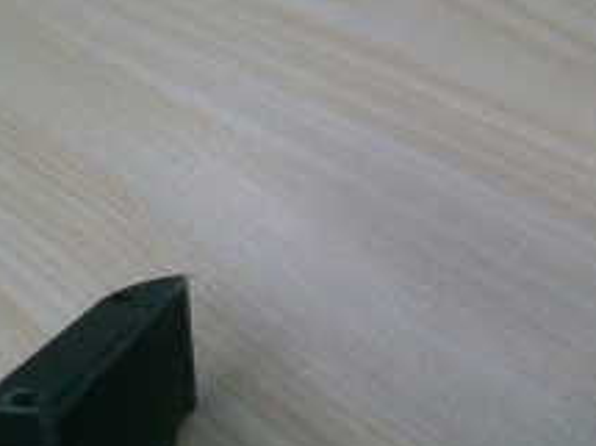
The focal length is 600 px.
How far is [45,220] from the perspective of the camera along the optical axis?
0.13 meters

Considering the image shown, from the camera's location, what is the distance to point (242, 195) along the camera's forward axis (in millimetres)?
124

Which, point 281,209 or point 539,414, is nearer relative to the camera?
point 539,414

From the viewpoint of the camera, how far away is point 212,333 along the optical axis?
10.9cm

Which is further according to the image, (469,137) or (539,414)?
(469,137)

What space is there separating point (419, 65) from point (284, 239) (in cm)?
5.4

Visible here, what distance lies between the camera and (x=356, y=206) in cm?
12.0

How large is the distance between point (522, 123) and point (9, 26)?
0.408 feet

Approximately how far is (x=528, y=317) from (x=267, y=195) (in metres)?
0.06

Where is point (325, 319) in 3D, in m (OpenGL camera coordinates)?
(0.005, -0.017, -0.108)

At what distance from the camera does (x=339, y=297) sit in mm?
110

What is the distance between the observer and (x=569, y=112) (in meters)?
0.13

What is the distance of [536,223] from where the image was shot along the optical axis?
0.371ft

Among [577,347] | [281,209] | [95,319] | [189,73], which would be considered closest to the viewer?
[95,319]

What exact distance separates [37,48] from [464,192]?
0.11 meters

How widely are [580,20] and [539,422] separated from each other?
0.10 m

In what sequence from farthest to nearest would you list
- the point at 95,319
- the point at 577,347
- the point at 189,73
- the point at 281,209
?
1. the point at 189,73
2. the point at 281,209
3. the point at 577,347
4. the point at 95,319

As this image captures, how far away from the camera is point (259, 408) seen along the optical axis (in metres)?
0.10

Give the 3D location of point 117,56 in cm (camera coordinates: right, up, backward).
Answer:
(-4.1, 3.8, -15.0)

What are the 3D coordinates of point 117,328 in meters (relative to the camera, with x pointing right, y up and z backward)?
(-0.020, -0.012, -0.072)

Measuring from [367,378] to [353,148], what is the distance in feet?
0.16

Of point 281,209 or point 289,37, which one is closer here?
point 281,209

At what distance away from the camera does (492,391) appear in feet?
0.32
